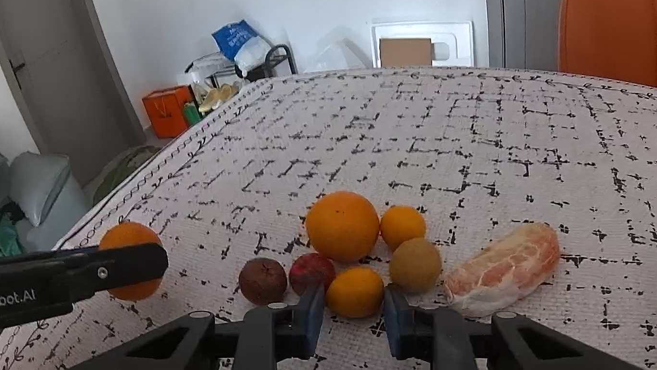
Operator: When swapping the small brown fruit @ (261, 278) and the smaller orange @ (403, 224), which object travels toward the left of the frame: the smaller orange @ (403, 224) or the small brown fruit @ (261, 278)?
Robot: The smaller orange.
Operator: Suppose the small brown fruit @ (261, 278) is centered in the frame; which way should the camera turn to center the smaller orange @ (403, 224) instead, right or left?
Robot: Right.
